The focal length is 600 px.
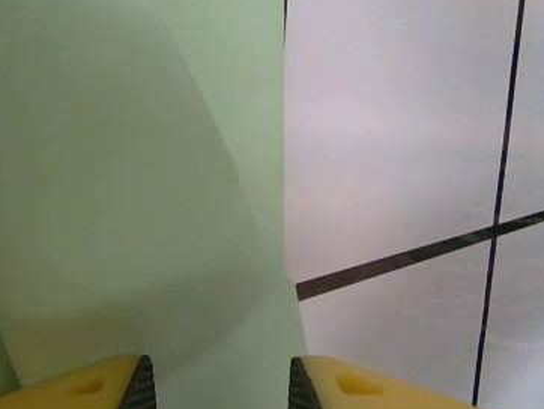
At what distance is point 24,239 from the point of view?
83mm

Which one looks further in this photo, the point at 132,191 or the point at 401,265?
the point at 401,265

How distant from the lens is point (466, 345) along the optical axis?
0.185 meters

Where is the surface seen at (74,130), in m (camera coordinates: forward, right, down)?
(0.086, -0.029, -0.011)

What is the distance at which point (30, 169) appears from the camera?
82 millimetres

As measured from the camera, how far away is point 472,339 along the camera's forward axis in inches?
7.40

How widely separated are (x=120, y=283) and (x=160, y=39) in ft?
0.132

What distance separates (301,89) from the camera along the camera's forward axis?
0.365 ft

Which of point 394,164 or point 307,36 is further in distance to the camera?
point 394,164

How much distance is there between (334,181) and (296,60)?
0.090ft

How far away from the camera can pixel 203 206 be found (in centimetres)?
10.7

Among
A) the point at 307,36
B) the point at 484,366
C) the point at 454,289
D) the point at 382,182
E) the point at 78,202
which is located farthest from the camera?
the point at 484,366

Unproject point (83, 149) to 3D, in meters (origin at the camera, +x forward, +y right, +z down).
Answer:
(0.087, -0.029, -0.008)

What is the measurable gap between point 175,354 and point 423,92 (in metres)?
0.083

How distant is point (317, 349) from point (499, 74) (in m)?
0.094

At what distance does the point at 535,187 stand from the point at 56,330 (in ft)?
0.545

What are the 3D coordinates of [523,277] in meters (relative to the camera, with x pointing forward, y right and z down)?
(0.209, 0.084, 0.024)

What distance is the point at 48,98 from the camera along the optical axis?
3.21 inches

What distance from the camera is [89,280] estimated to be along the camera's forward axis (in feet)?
0.304

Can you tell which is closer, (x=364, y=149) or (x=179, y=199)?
(x=179, y=199)

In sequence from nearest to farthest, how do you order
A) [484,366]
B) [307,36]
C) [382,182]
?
[307,36] → [382,182] → [484,366]

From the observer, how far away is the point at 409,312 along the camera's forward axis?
0.157 meters
